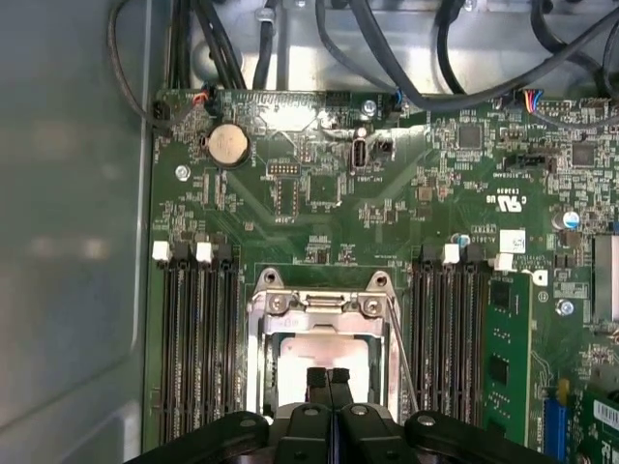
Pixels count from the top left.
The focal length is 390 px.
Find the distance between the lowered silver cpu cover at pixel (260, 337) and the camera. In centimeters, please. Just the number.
19.0
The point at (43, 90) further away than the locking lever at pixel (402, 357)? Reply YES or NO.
NO.
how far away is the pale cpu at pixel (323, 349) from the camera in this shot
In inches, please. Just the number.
7.3
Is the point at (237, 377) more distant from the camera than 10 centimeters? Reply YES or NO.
YES.
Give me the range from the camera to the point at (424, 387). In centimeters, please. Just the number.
18.9
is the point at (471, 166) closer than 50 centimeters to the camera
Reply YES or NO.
YES.
